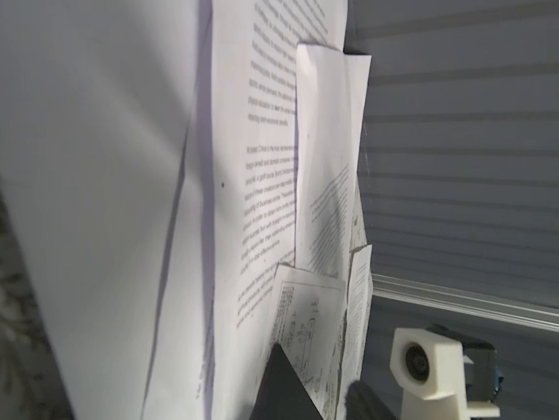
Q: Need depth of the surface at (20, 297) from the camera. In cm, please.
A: 6.2 cm
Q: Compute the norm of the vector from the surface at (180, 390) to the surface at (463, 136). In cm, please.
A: 41.7 cm
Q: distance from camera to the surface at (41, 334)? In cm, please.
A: 6.7 cm
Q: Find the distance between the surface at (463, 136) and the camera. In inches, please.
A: 16.6 in
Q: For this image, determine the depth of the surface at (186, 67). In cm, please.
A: 10.4 cm
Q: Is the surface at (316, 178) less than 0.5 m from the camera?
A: yep
